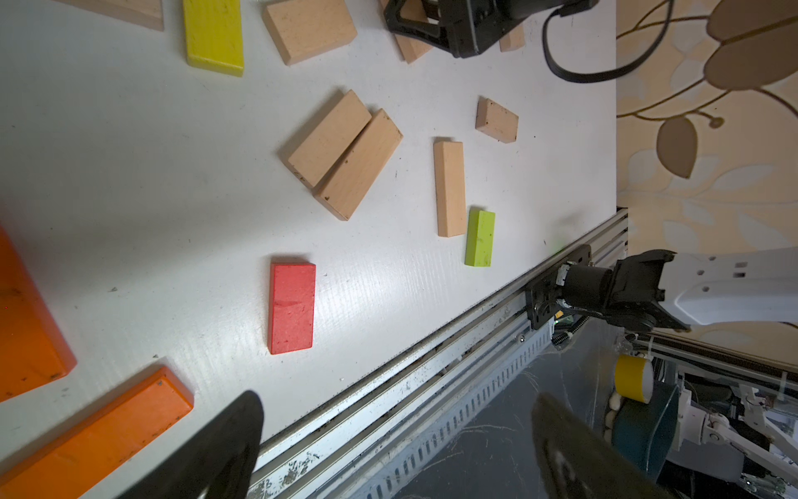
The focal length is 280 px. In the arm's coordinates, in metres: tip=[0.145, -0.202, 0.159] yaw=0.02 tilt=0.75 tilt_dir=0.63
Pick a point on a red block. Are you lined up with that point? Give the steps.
Red block: pixel (292, 277)
Where the gripper would land if lowered straight down: (287, 314)
Error right in the picture ≈ 0.002 m
Error up in the picture ≈ 0.024 m
Picture right, in the arm's axes = (cos(yaw), sin(yaw)) = (cos(0.02), sin(0.02)) = (1.000, 0.020)
Picture up, in the arm's axes = (-sin(yaw), cos(yaw)) = (-0.020, 1.000)
Move = error right * picture right + error up * picture up = 0.002 * (1.000, 0.020) + 0.024 * (-0.020, 1.000) = (0.002, 0.024) m
Goal = tip + move = (0.145, -0.202) + (0.002, 0.024) = (0.147, -0.178) m
Distance to move = sqrt(0.002^2 + 0.024^2) = 0.024 m
Lined up (within 0.02 m)? 0.024 >= 0.02, so no
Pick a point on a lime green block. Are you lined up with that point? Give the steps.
Lime green block: pixel (480, 219)
Where the gripper would land if lowered straight down: (287, 314)
Error right in the picture ≈ 0.205 m
Error up in the picture ≈ 0.066 m
Picture right, in the arm's axes = (cos(yaw), sin(yaw)) = (cos(0.02), sin(0.02)) = (1.000, 0.020)
Picture up, in the arm's axes = (-sin(yaw), cos(yaw)) = (-0.020, 1.000)
Move = error right * picture right + error up * picture up = 0.205 * (1.000, 0.020) + 0.066 * (-0.020, 1.000) = (0.204, 0.070) m
Goal = tip + move = (0.145, -0.202) + (0.204, 0.070) = (0.349, -0.132) m
Distance to move = sqrt(0.204^2 + 0.070^2) = 0.216 m
Lined up (within 0.02 m)? 0.216 >= 0.02, so no
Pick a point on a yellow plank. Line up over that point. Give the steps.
Yellow plank: pixel (214, 42)
Where the gripper would land if lowered straight down: (287, 314)
Error right in the picture ≈ -0.038 m
Error up in the picture ≈ 0.158 m
Picture right, in the arm's axes = (cos(yaw), sin(yaw)) = (cos(0.02), sin(0.02)) = (1.000, 0.020)
Picture up, in the arm's axes = (-sin(yaw), cos(yaw)) = (-0.020, 1.000)
Move = error right * picture right + error up * picture up = -0.038 * (1.000, 0.020) + 0.158 * (-0.020, 1.000) = (-0.041, 0.157) m
Goal = tip + move = (0.145, -0.202) + (-0.041, 0.157) = (0.104, -0.045) m
Distance to move = sqrt((-0.041)^2 + 0.157^2) = 0.162 m
Lined up to begin with (within 0.02 m)? 0.162 >= 0.02, so no
